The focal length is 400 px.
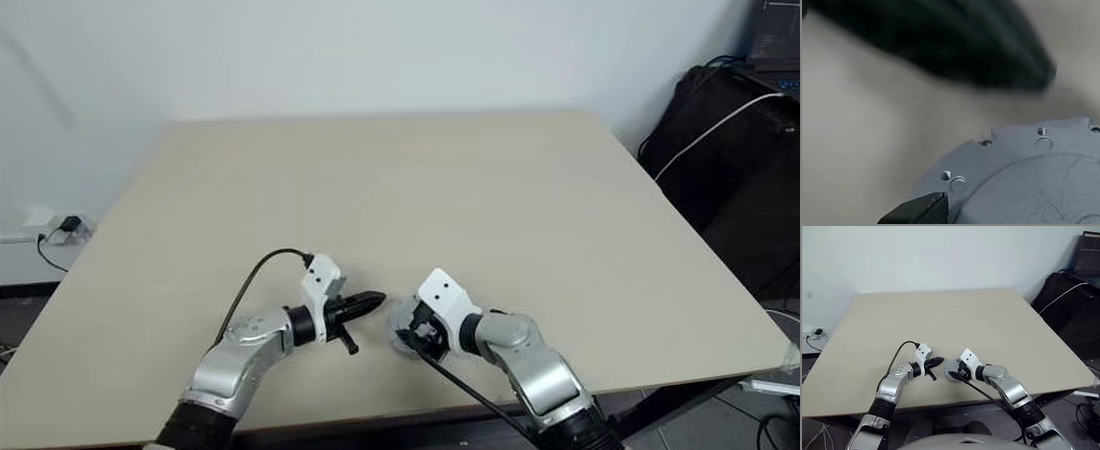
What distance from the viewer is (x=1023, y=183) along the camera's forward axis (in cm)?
9.7

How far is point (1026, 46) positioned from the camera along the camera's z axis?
10.1 cm

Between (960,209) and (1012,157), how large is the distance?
0.02 m

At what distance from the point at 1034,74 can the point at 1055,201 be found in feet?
0.11

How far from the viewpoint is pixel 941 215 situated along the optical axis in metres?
0.09

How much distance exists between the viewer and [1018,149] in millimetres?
104

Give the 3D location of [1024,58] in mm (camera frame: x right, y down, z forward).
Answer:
(18, -13, 99)

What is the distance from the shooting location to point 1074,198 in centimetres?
9.1

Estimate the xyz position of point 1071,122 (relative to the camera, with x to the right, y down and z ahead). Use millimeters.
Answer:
(34, 3, 108)

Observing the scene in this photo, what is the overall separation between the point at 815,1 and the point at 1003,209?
0.239ft

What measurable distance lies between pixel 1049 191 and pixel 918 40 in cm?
5.1

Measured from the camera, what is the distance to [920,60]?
11.5cm

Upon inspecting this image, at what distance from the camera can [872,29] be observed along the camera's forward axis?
11.2 centimetres

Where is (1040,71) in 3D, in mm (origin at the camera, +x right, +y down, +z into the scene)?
(23, -10, 101)

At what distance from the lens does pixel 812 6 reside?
4.61 inches

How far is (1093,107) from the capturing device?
15.5 centimetres
